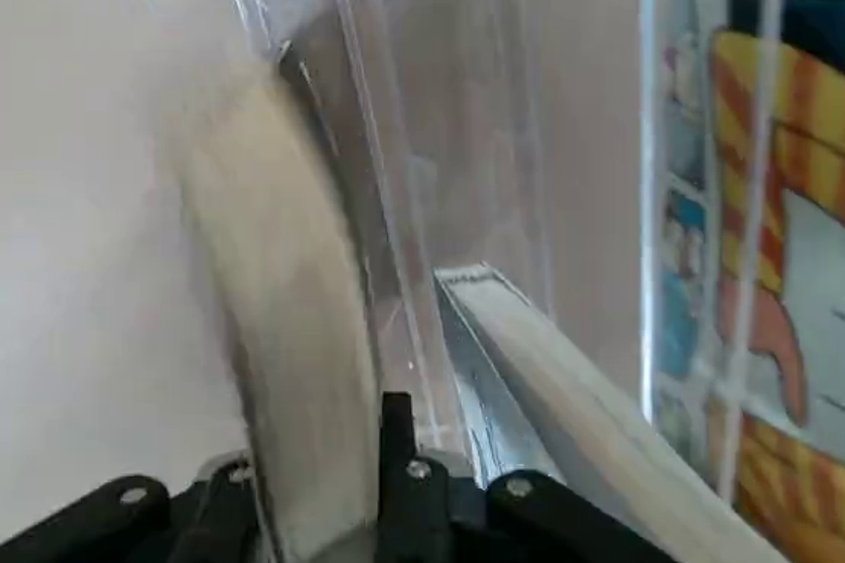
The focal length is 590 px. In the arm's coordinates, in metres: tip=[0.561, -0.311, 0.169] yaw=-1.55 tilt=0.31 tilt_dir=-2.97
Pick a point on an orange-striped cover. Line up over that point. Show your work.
Orange-striped cover: pixel (790, 224)
Where the gripper would land: (348, 190)
Offset right in the picture ≈ 0.076 m
Offset up in the picture ≈ 0.070 m (as if seen from straight overhead; perspective puts the point's pixel below the landing spot)
Picture right, in the arm's axes = (cos(yaw), sin(yaw)) = (cos(-1.55), sin(-1.55)) = (0.021, -1.000)
Picture up, in the arm's axes = (-sin(yaw), cos(yaw)) = (1.000, 0.021)
Move = offset right × picture right + offset up × picture up = 0.076 × (0.021, -1.000) + 0.070 × (1.000, 0.021) = (0.072, -0.075) m
Goal = tip + move = (0.561, -0.311) + (0.072, -0.075) = (0.633, -0.386) m
Length of the move = √(0.072² + (-0.075)²) = 0.104 m
Lined up before the move (within 0.02 m)? 0.104 ≥ 0.02, so no
